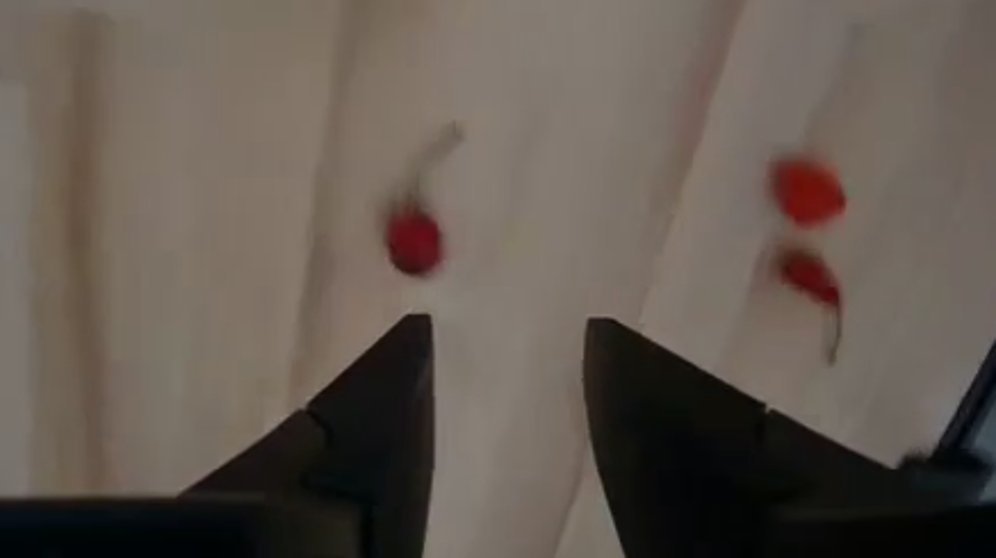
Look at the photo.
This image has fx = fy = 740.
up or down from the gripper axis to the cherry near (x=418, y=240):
down
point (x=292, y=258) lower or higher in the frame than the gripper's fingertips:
higher
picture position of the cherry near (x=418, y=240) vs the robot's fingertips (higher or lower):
higher
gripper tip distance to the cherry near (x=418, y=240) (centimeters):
14.9
